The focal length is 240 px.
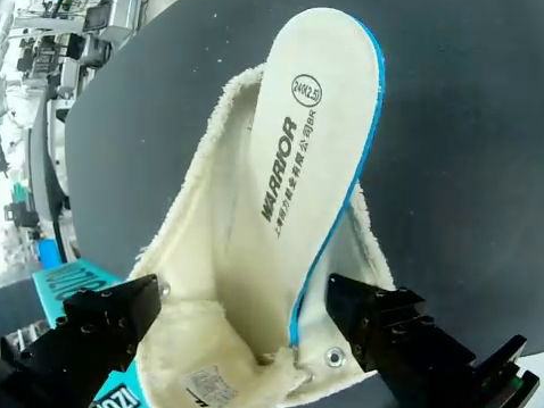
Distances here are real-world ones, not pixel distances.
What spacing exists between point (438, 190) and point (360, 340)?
0.10 m

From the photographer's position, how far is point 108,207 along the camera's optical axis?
291 mm

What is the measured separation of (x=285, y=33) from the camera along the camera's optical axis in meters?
0.08

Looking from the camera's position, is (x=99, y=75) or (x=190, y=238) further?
(x=99, y=75)

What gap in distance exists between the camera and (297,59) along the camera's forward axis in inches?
3.10

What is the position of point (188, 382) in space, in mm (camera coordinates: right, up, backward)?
(-39, -92, -92)

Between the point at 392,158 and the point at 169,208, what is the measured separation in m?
0.20

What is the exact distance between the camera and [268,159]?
101mm

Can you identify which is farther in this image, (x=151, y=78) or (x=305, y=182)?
(x=151, y=78)

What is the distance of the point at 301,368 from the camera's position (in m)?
0.10

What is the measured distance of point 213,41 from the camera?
0.16 metres

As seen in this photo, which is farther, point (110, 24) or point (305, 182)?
point (110, 24)

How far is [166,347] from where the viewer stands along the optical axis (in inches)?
3.85

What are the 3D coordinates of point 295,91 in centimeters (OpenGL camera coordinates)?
(1.0, 4.2, -8.3)

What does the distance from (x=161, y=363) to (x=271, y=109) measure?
131 millimetres

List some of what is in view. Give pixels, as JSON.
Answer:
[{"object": "white insole", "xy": [310, 144]}, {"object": "shoe", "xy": [213, 372]}]

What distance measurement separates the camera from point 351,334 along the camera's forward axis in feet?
0.27

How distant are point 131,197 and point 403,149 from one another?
279mm
